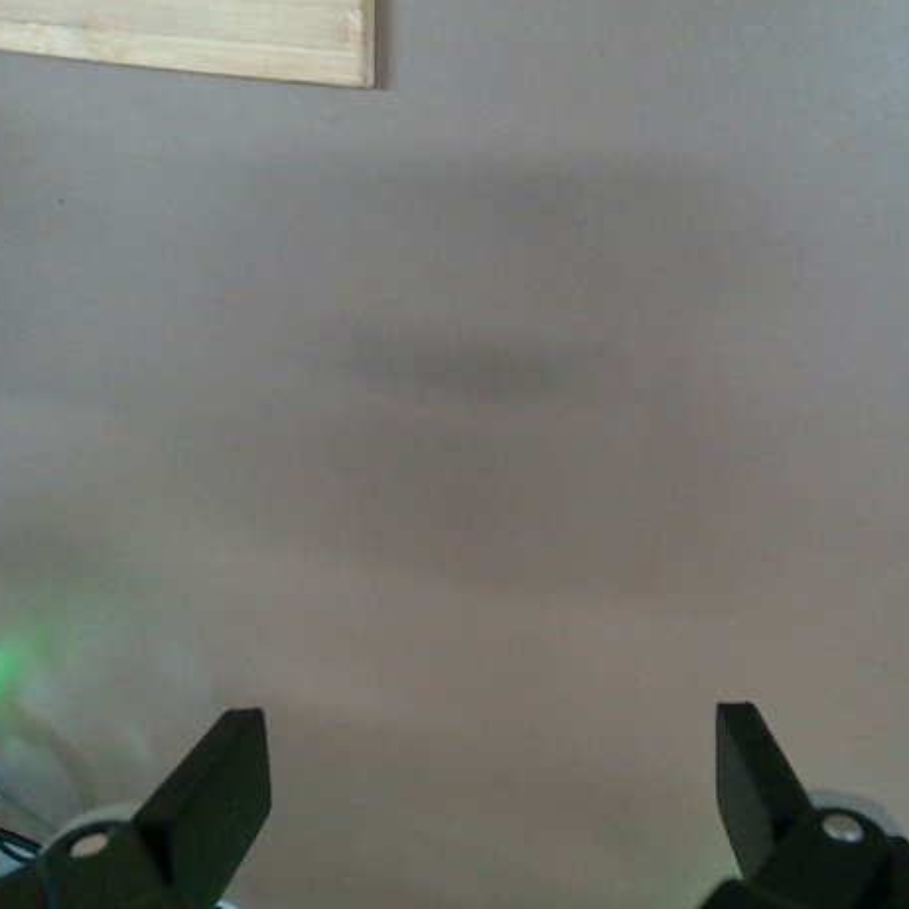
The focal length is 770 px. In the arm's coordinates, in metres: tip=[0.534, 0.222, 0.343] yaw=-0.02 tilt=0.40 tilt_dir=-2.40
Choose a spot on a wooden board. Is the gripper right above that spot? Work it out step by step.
Wooden board: at (253, 20)
Spot straight below the gripper: (683, 332)
Offset right in the image ≈ -0.259 m
Offset up in the image ≈ 0.180 m
Image right, in the arm's axes = (cos(yaw), sin(yaw)) = (cos(-0.02), sin(-0.02)) = (1.000, -0.020)
Image up, in the arm's axes = (-sin(yaw), cos(yaw)) = (0.020, 1.000)
Move = offset right · image right + offset up · image up = -0.259 · (1.000, -0.020) + 0.180 · (0.020, 1.000) = (-0.255, 0.185) m
Goal = tip + move = (0.534, 0.222) + (-0.255, 0.185) = (0.279, 0.407) m
Length of the move = √((-0.255)² + 0.185²) = 0.315 m
Lined up (within 0.02 m)? 0.315 ≥ 0.02, so no
